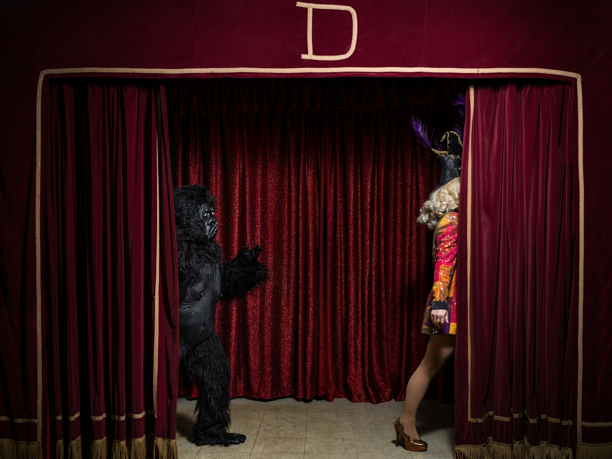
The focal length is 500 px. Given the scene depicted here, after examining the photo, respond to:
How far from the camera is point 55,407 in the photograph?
2255 mm

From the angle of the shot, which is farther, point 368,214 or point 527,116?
point 368,214

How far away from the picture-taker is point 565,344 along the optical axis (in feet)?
7.52

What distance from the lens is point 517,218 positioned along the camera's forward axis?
90.1 inches

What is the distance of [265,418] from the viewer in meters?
3.07

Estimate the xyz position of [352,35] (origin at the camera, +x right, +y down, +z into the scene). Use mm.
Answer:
(207, -861, 2201)

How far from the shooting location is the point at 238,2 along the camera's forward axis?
220cm

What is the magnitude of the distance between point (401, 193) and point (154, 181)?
175cm

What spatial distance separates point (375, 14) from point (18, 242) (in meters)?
1.90

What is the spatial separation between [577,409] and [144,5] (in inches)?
106

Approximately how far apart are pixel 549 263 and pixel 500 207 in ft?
1.12

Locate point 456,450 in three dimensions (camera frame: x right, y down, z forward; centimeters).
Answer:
(70, 103, 231)

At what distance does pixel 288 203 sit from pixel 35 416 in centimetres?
189

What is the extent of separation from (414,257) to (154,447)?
78.2 inches

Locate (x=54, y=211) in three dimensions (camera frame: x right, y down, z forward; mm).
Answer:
(-1156, -82, 2273)

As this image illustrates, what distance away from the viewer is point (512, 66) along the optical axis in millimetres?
2225

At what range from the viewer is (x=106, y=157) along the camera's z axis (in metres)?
2.29

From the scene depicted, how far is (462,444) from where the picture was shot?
2315 mm

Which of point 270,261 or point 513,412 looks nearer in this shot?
point 513,412

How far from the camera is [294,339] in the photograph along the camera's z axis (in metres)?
3.40
